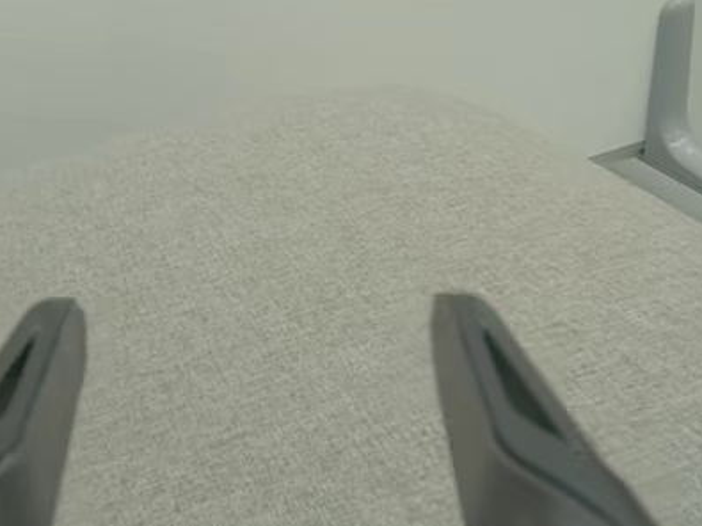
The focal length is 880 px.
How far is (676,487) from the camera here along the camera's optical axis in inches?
9.64

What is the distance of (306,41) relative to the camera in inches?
30.78

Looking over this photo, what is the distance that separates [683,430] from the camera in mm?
263

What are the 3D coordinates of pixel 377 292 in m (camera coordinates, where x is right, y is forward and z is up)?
(0.009, 0.324, -0.011)

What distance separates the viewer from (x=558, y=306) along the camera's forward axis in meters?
0.313

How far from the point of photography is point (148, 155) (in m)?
0.440

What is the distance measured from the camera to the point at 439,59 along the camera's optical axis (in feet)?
2.788

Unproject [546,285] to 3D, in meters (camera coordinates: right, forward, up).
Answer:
(0.068, 0.325, -0.008)

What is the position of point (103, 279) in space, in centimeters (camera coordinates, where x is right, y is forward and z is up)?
(-9.6, 33.6, -0.7)

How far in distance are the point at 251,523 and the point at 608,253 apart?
176mm

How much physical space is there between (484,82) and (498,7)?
0.236ft

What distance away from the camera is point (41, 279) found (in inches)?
13.30

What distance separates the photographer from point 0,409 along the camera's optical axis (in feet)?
0.283

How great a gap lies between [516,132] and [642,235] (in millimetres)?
124

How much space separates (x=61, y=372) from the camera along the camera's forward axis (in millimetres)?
94

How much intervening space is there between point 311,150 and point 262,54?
36.3cm
